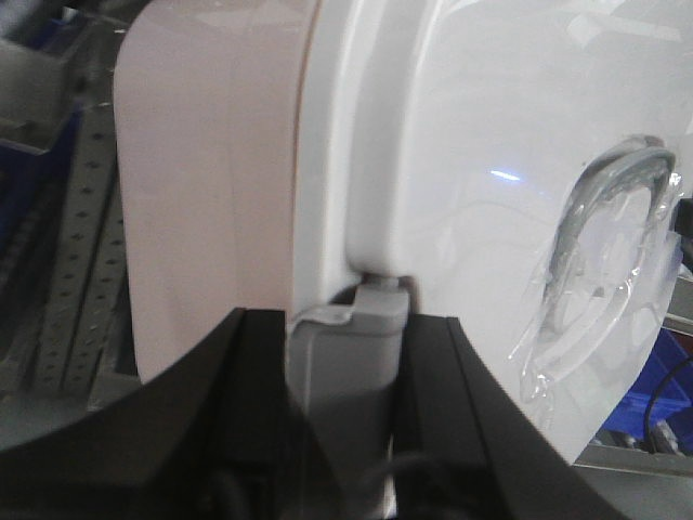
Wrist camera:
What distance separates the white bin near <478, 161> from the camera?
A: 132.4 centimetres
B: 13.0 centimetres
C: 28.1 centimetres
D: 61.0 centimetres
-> B
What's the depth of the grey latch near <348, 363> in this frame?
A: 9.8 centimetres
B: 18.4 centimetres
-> A
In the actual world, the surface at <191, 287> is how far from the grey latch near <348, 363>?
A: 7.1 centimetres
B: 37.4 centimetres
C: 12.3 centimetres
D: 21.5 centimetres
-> A
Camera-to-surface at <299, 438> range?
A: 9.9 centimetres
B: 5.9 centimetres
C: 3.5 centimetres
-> A
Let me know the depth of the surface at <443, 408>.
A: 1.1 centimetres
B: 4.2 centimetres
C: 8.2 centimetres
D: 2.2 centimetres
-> C
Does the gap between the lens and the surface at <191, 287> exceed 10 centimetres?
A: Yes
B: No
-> A
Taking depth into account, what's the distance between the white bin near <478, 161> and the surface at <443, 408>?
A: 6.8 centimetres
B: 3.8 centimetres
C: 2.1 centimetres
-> A
